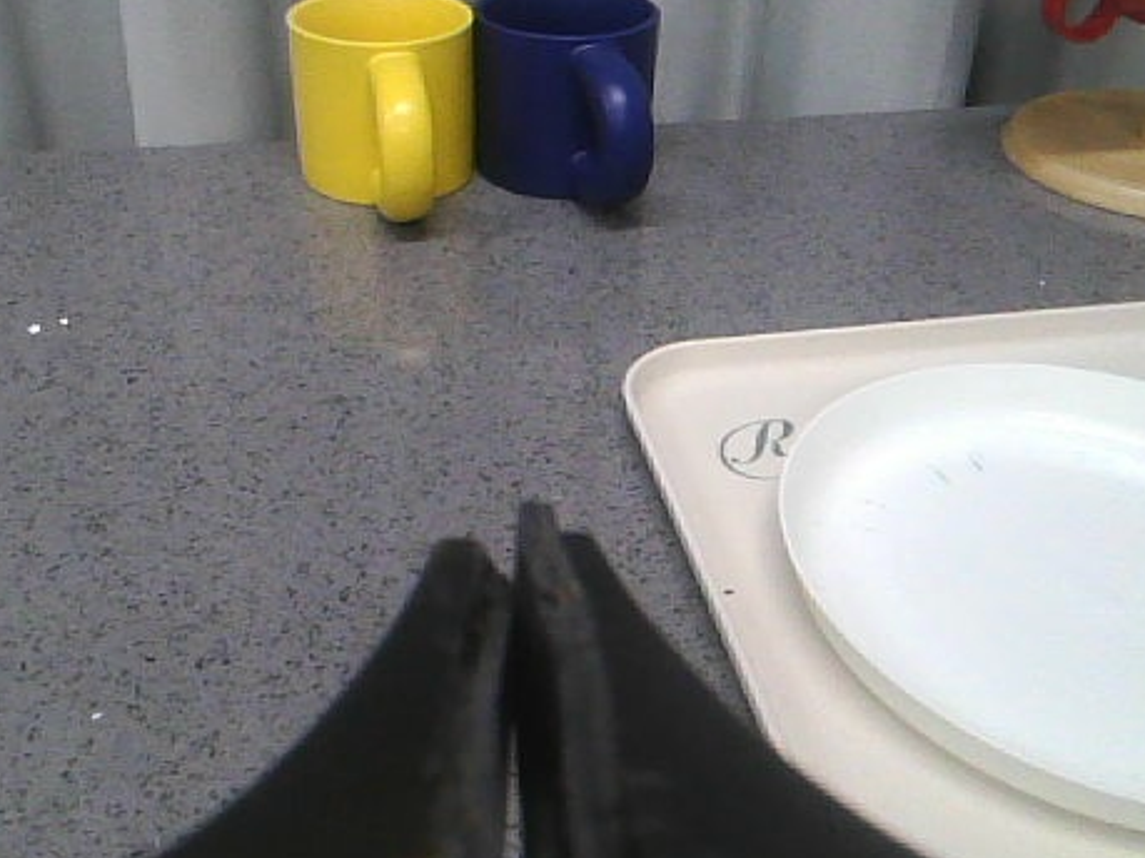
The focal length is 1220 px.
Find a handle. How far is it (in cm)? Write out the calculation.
Pixel: (609, 170)
Edge pixels: (611, 45), (614, 205)
Apparent span = √((614 - 611)² + (205 - 45)²) = 160 px
True span ≈ 7.1 cm
Distance = focal length × true span / apparent span = 1220 × 7.1 / 160 = 54.1 cm
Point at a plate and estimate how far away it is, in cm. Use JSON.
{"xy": [1046, 554], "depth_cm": 37.2}
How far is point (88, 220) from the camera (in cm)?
57.1
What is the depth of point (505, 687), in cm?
10.5
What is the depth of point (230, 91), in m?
0.641
